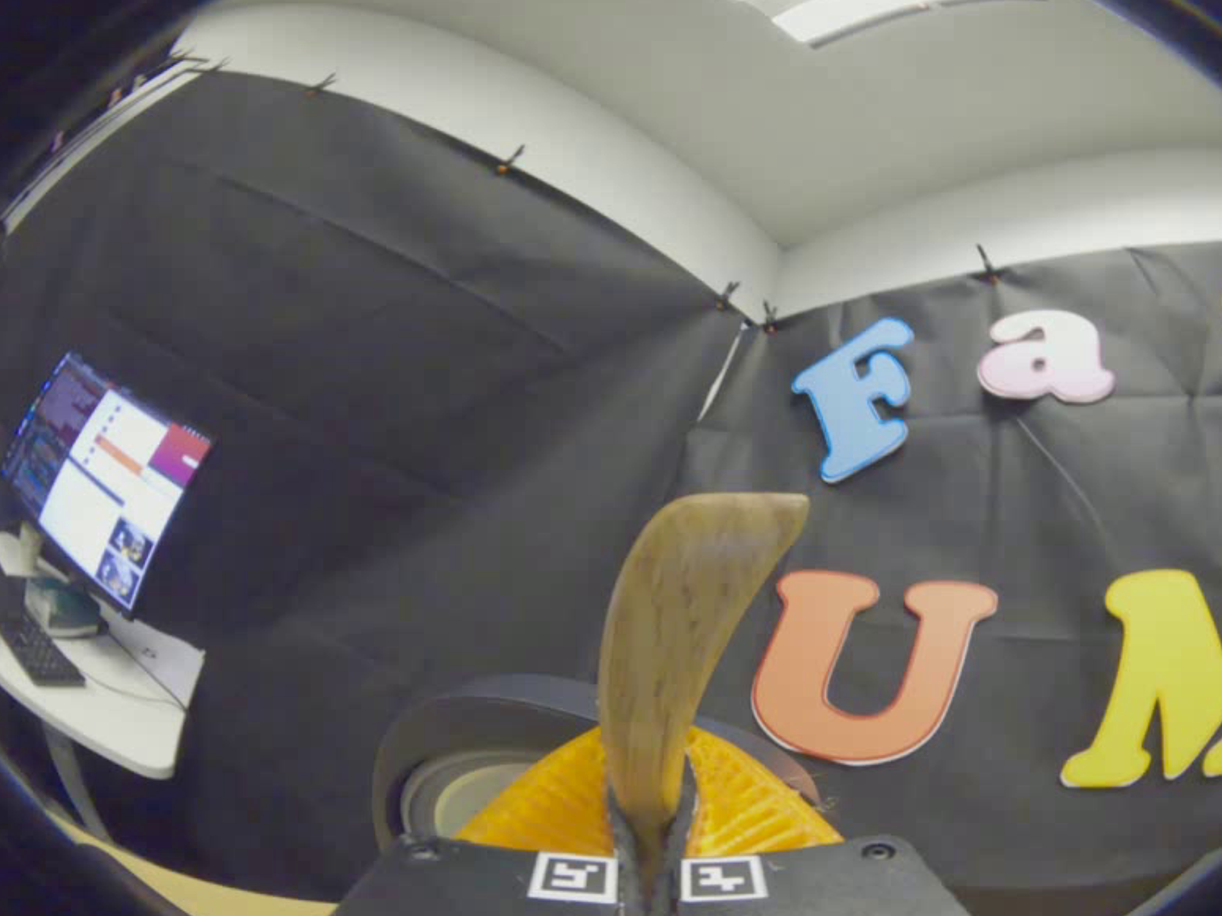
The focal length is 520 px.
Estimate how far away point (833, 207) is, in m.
1.69
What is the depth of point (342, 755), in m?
0.80
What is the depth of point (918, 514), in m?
0.74
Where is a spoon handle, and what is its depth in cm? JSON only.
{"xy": [677, 640], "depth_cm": 9.3}
